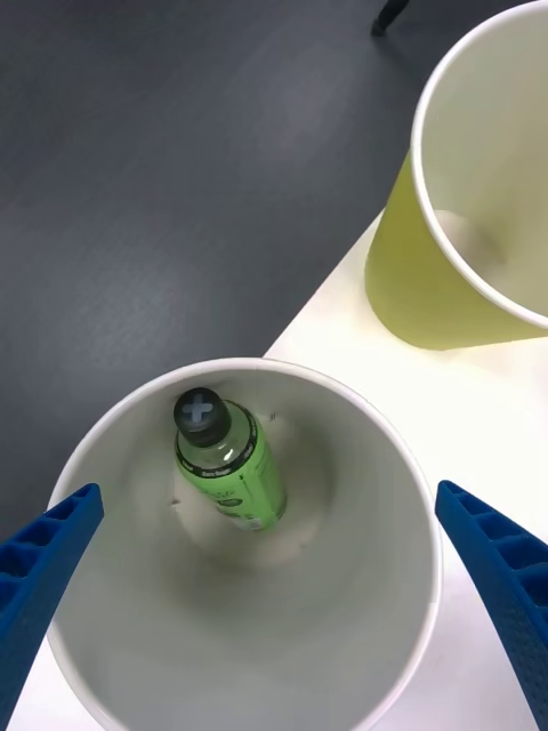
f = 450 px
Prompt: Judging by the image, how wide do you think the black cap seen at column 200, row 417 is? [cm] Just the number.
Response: 3

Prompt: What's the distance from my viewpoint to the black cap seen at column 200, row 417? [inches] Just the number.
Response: 10

